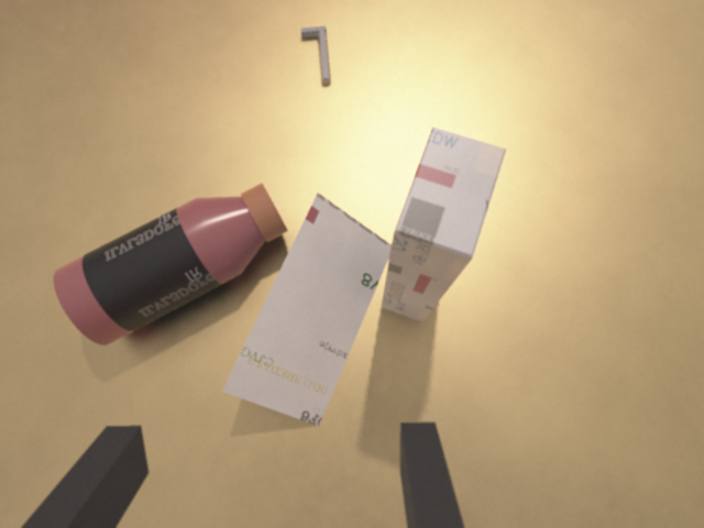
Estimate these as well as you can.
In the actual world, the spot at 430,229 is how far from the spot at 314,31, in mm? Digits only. 228
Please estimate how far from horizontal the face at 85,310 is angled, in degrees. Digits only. 30
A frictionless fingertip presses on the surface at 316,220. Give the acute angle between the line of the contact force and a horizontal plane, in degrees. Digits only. 49
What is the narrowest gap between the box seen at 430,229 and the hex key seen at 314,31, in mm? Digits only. 121
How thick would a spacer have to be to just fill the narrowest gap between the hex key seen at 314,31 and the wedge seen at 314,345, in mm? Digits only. 94
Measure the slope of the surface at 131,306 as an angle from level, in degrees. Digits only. 52
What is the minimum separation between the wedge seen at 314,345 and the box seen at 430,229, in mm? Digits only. 5
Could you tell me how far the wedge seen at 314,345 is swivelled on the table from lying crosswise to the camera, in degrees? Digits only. 67
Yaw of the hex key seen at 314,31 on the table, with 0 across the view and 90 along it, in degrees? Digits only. 85
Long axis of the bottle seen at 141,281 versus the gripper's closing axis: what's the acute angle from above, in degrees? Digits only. 29
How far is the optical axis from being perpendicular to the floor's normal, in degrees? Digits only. 74
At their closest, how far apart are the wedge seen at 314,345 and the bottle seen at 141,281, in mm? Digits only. 10
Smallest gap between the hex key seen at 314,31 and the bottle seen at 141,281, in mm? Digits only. 90
